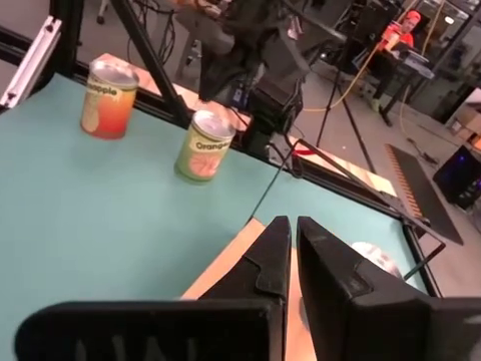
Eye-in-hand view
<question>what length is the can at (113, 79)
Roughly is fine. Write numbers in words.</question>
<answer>Eleven centimetres</answer>
